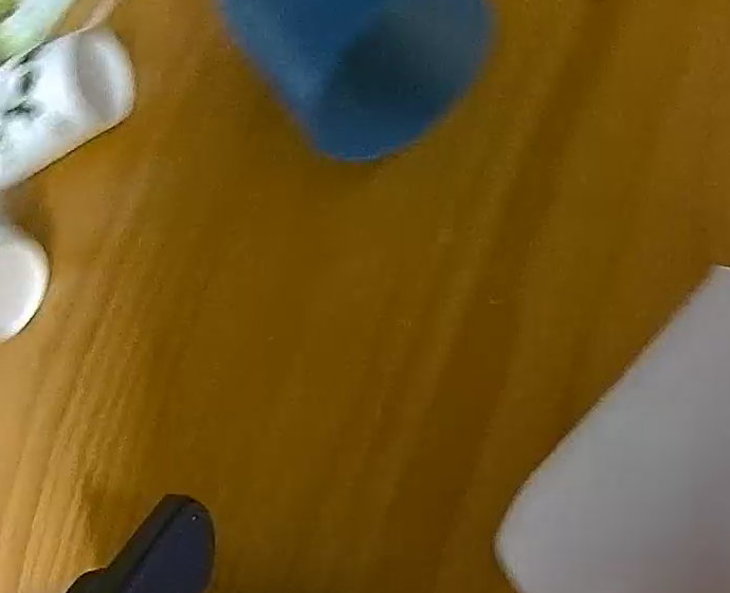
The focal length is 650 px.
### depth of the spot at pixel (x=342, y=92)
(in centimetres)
about 19.0 cm

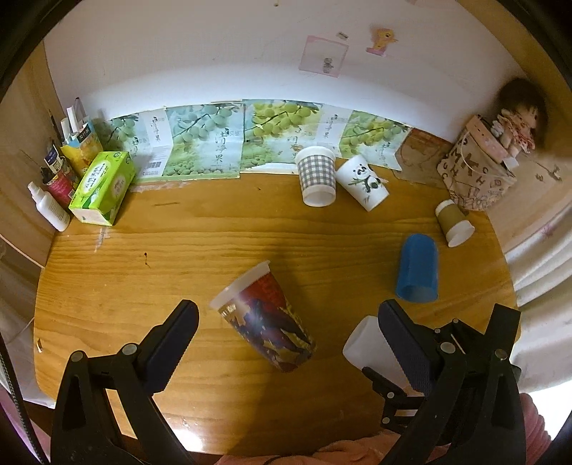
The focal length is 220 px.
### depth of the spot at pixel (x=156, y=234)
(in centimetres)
about 30.1 cm

